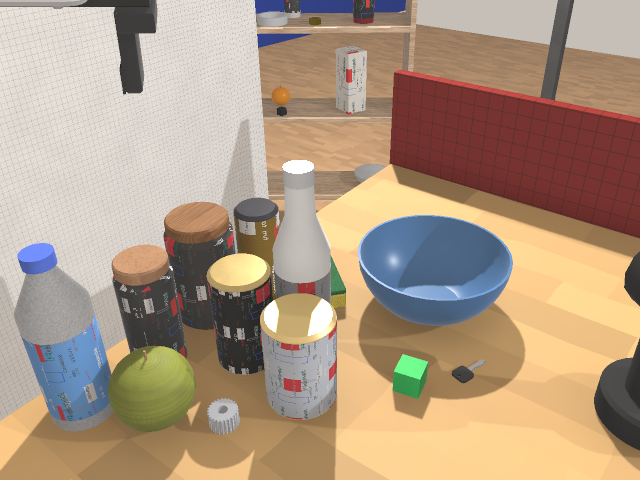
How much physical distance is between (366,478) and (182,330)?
25.3cm

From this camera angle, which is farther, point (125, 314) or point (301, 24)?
point (301, 24)

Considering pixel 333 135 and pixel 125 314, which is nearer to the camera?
pixel 125 314

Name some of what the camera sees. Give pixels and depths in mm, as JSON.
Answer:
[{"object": "jar", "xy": [195, 253], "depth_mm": 673}, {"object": "block", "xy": [410, 376], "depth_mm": 630}]

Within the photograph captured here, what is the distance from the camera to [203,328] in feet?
2.396

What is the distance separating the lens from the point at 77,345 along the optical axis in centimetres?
56.5

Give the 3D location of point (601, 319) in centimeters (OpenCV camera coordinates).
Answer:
(34.0, 9.6, 74.3)

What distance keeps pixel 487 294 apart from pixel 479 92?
1.375ft

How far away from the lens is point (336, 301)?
762 millimetres

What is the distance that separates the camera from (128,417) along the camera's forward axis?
57.4cm

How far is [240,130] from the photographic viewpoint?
124.4 cm

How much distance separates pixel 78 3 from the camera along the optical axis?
0.293 m

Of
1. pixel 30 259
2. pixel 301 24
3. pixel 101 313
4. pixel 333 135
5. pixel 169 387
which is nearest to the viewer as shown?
pixel 30 259

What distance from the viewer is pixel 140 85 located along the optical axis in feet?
1.095

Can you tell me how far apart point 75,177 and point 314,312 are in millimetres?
568

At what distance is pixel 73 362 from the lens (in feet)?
1.870

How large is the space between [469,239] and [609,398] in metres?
0.270

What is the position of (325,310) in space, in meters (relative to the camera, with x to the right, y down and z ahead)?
(0.005, 0.068, 0.593)
